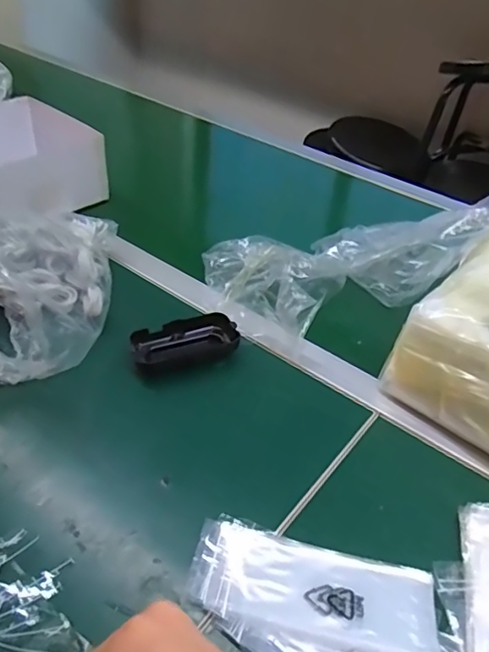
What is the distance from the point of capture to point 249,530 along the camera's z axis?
401mm

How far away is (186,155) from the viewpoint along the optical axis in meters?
2.47

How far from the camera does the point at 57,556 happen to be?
37.5cm

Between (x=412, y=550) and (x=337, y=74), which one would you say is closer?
(x=412, y=550)

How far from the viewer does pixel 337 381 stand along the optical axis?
0.55 metres

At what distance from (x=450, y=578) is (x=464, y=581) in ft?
0.03

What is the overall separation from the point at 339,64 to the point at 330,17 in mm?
180

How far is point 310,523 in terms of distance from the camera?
1.359ft

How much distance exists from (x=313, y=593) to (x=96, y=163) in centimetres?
62.1

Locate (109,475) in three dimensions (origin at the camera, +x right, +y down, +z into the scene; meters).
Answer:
(-0.117, 0.131, 0.435)

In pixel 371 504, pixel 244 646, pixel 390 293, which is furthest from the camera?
pixel 390 293

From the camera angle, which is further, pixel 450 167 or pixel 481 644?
pixel 450 167

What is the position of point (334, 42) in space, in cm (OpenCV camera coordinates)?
(36.6, -115.9, 227.6)

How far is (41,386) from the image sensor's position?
20.39 inches

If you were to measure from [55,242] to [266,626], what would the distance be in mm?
472

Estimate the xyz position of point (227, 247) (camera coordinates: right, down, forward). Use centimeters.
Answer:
(-2.2, -9.1, 63.1)

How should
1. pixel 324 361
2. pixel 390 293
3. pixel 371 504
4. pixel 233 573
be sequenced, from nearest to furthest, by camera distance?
pixel 233 573
pixel 371 504
pixel 324 361
pixel 390 293

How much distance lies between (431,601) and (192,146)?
7.696 feet

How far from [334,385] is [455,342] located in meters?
0.13

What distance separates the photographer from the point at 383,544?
0.40m

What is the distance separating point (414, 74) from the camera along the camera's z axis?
2293 millimetres

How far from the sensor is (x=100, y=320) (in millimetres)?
559
